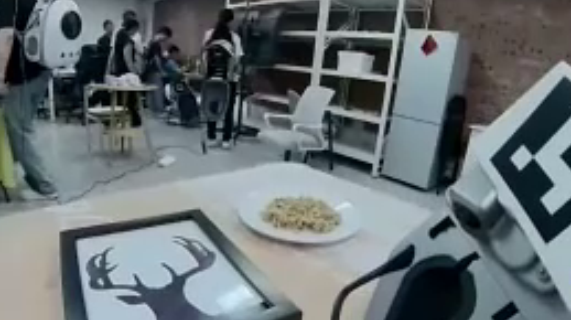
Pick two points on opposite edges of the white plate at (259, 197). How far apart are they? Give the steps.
Actual size ≈ 15.2 cm
Edges: (239, 212), (358, 212)
Size in the image = 358 - 239 = 119 px
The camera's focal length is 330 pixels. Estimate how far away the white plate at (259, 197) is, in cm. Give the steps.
Depth = focal length · actual size / size in the image = 330 · 15.2 / 119 = 42.2 cm
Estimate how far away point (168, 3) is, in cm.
534.4
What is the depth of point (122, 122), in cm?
295.1
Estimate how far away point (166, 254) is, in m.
0.278
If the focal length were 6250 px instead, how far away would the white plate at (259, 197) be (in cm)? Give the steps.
Depth = focal length · actual size / size in the image = 6250 · 15.2 / 119 = 798.3 cm
